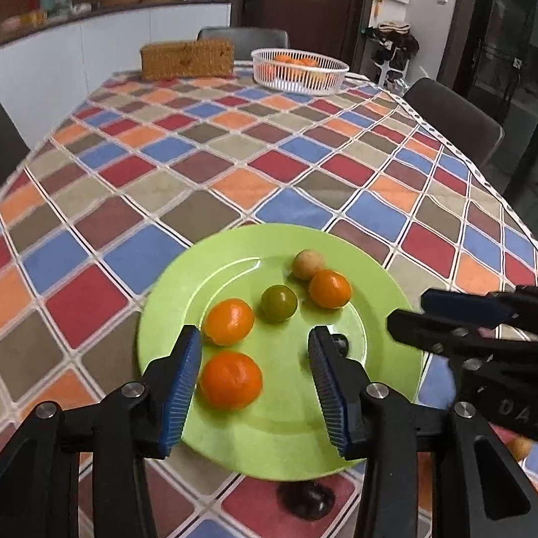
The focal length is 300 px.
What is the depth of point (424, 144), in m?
0.543
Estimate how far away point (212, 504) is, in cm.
14.6
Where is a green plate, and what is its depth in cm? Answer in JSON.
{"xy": [276, 439], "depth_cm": 17.0}
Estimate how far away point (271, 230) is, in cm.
28.9
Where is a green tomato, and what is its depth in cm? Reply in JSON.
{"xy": [278, 300], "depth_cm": 22.8}
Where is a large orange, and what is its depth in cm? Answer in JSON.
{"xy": [232, 381], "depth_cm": 17.3}
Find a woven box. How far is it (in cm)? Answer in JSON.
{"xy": [209, 57], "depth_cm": 67.8}
